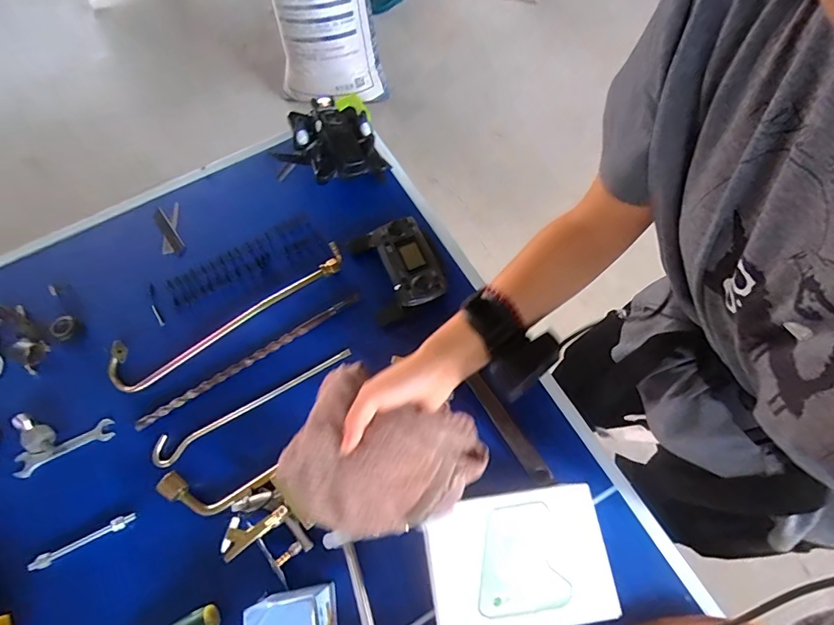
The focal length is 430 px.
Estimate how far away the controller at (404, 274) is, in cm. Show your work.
Opposite edges: (379, 226), (417, 307)
True size ~ 13.5 cm
Size in the image = sqrt((417 - 379)**2 + (307 - 226)**2) = 89 px
Depth = focal length * true size / size in the image = 430 * 13.5 / 89 = 65.2 cm
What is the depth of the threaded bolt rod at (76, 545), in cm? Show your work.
Opposite edges: (26, 569), (136, 514)
True size ~ 15.0 cm
Size in the image = sqrt((136 - 26)**2 + (569 - 514)**2) = 123 px
Depth = focal length * true size / size in the image = 430 * 15.0 / 123 = 52.4 cm
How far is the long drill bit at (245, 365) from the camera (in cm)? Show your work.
Opposite edges: (135, 427), (359, 296)
True size ~ 36.8 cm
Size in the image = sqrt((359 - 135)**2 + (427 - 296)**2) = 259 px
Depth = focal length * true size / size in the image = 430 * 36.8 / 259 = 61.1 cm
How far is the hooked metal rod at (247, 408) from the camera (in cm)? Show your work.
Opposite edges: (155, 466), (348, 348)
True size ~ 31.1 cm
Size in the image = sqrt((348 - 155)**2 + (466 - 348)**2) = 226 px
Depth = focal length * true size / size in the image = 430 * 31.1 / 226 = 59.2 cm
